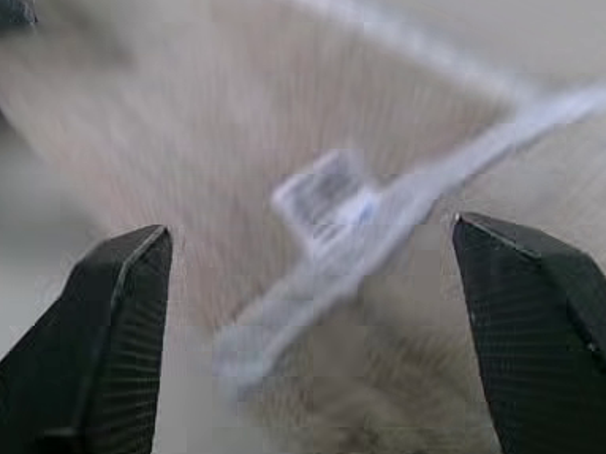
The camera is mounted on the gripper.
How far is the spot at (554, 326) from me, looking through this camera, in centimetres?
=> 7.3 centimetres
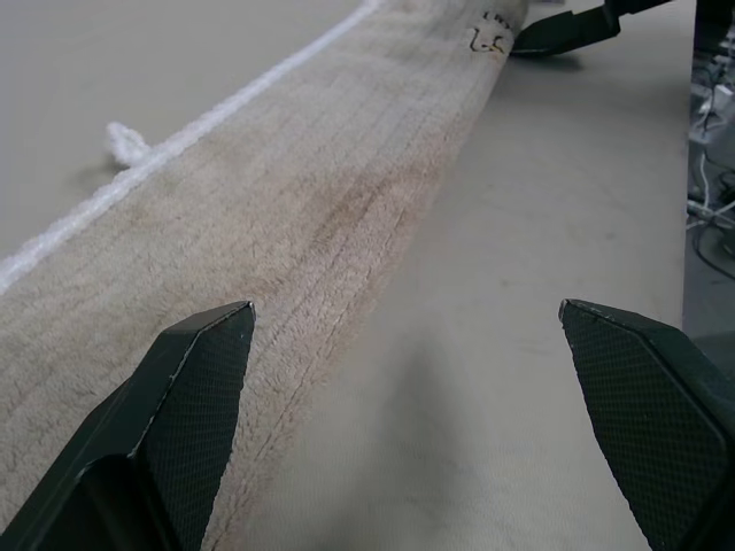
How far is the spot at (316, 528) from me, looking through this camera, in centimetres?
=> 11.0 centimetres
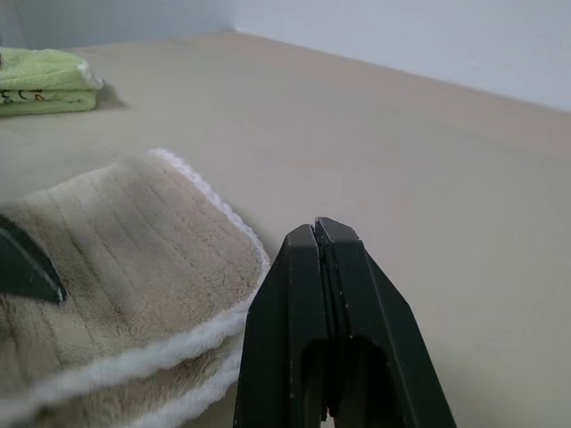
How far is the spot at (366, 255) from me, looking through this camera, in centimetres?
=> 7.4 centimetres
